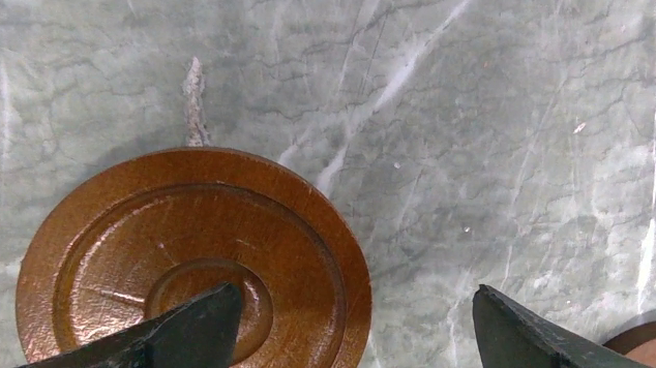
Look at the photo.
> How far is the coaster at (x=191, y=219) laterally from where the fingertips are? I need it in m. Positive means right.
-0.050
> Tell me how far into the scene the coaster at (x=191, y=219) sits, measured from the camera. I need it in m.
0.139
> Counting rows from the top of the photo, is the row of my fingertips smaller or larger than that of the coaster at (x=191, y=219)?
larger
